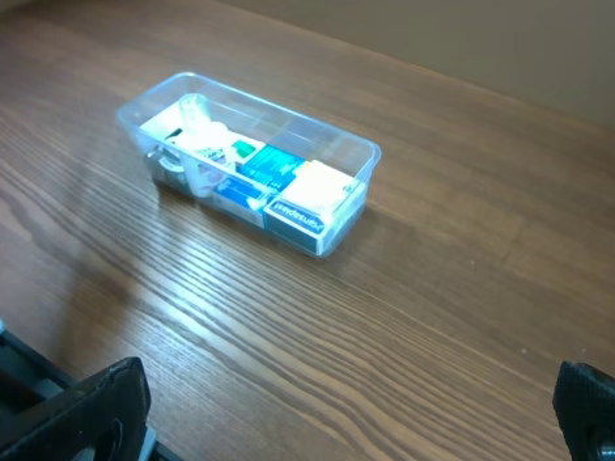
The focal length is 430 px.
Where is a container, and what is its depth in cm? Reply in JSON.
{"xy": [275, 166], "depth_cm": 56.3}
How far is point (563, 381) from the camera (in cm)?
9.4
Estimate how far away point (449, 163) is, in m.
0.646
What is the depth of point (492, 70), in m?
0.763
